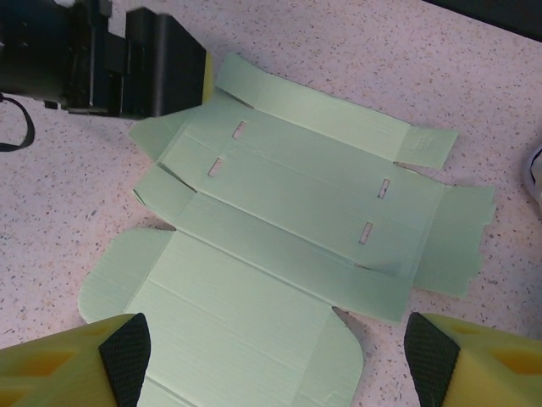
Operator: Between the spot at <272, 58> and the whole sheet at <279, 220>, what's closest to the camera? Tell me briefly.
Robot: Looks like the whole sheet at <279, 220>.
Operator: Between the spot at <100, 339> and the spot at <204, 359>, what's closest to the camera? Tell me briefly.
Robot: Looks like the spot at <100, 339>.
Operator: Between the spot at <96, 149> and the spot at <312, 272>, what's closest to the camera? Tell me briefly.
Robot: Looks like the spot at <312, 272>.
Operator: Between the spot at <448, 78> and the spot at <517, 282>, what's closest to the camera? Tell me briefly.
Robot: Looks like the spot at <517, 282>.
